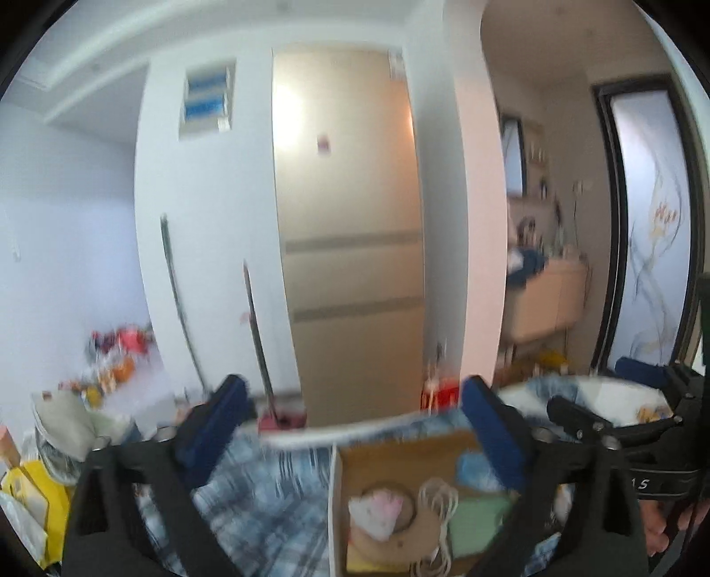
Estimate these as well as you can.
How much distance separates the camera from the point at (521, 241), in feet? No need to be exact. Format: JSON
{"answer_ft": 5}
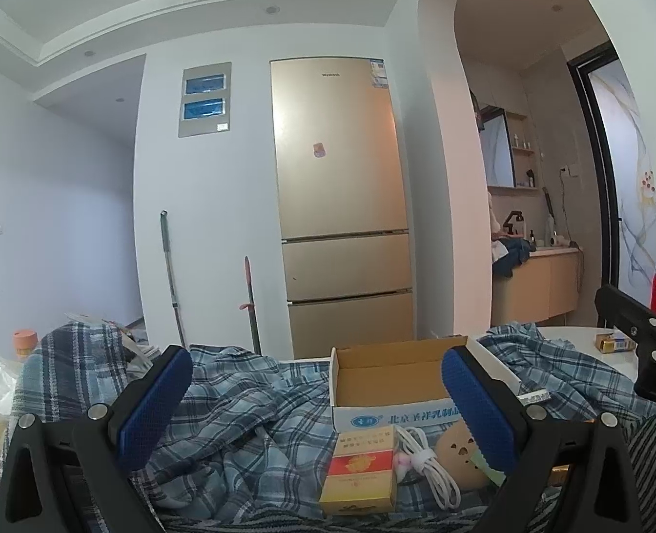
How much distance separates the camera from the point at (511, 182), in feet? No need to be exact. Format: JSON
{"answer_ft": 6}
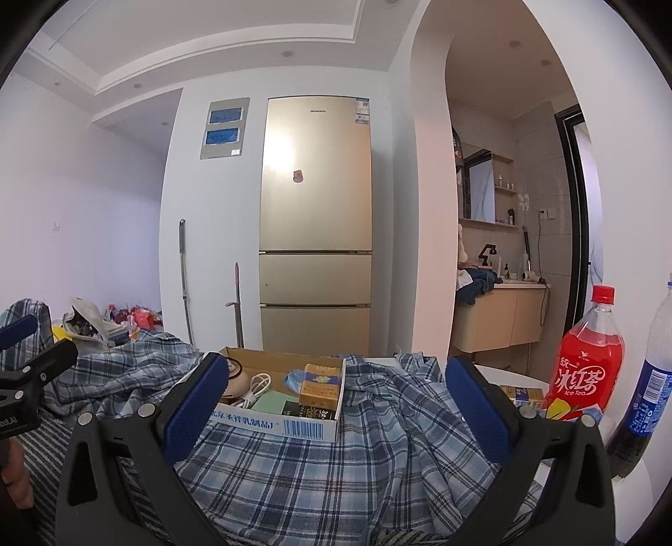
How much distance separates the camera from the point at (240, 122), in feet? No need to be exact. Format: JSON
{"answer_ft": 5}
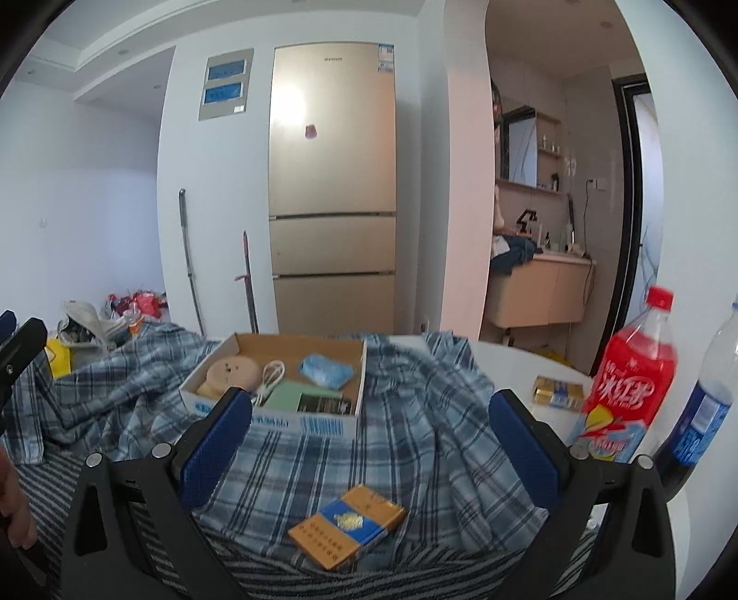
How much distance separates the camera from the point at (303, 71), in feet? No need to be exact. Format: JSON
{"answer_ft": 3}
